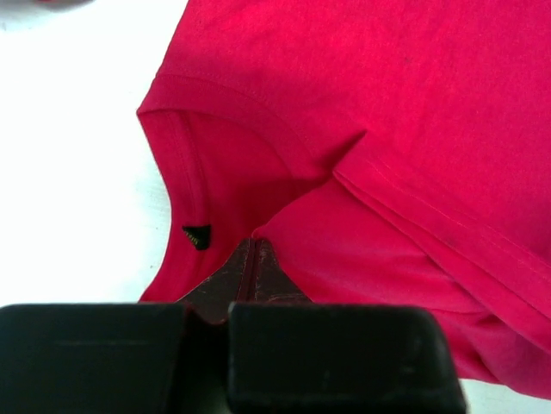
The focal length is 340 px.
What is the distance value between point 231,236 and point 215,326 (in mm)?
161

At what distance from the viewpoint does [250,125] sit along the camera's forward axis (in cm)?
18.4

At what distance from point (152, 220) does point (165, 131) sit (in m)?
0.058

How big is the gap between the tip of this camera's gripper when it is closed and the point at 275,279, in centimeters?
5.3

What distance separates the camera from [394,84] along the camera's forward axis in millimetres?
181

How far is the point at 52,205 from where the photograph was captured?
0.206 metres

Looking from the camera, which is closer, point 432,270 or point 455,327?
point 432,270

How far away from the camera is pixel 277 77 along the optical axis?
0.177m

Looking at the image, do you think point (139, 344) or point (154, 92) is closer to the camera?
point (139, 344)

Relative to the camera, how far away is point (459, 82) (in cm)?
18.2

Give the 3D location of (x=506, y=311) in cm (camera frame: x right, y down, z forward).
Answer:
(14.2, 6.0, 19.9)

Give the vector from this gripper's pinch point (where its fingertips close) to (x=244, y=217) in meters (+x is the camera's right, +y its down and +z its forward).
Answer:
(-0.010, -0.012, 0.055)

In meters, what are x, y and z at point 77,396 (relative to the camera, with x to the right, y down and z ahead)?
(-0.017, 0.016, 0.030)

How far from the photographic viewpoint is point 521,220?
0.688ft

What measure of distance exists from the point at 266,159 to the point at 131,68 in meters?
0.086

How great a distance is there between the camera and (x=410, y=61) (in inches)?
6.96

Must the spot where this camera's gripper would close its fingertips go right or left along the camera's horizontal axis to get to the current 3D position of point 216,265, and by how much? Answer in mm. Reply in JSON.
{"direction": "left", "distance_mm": 28}

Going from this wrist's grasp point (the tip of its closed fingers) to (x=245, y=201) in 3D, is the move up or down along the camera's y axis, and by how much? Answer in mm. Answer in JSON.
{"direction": "up", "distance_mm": 22}

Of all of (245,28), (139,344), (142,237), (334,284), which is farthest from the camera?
(142,237)

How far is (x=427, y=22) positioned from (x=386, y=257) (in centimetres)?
12.3

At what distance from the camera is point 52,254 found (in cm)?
21.9

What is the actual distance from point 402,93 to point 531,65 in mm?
68

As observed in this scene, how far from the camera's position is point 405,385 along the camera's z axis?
30 millimetres

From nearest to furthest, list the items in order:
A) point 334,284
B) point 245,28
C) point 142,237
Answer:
point 245,28, point 334,284, point 142,237

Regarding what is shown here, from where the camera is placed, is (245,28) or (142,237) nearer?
(245,28)

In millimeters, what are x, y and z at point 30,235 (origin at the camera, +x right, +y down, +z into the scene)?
(-152, 16, 213)

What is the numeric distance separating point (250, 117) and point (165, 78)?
0.047 metres
